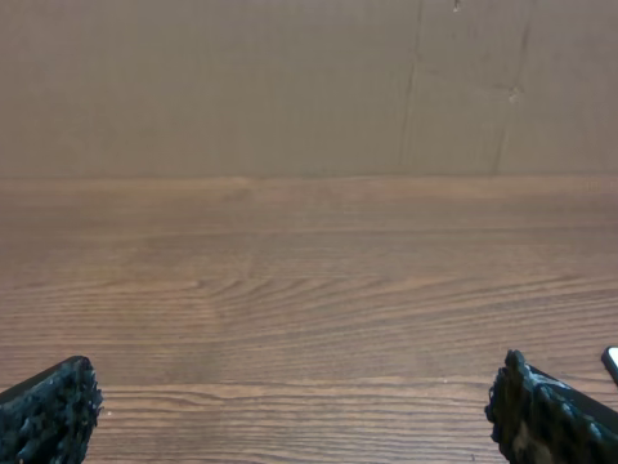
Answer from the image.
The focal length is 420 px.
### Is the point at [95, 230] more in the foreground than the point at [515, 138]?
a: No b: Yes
b

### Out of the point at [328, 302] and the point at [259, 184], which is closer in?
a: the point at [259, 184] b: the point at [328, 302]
b

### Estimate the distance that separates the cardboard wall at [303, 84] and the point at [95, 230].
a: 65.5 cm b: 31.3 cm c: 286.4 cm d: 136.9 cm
b

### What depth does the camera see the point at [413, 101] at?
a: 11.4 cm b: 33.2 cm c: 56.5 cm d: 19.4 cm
c

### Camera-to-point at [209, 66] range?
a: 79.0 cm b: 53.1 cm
b

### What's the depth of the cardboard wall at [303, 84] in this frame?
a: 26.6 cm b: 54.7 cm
b

